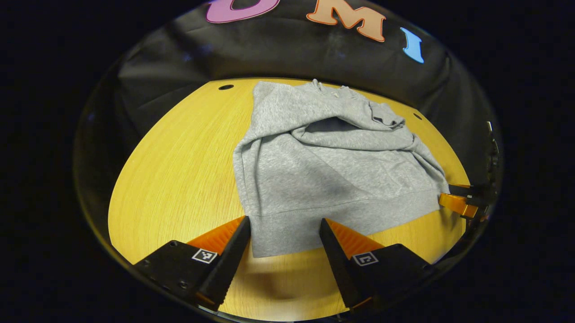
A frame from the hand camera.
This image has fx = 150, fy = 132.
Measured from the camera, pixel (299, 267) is 116 millimeters away.
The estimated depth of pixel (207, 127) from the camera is 251 millimeters.
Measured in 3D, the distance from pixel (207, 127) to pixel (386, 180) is 346 millimeters.
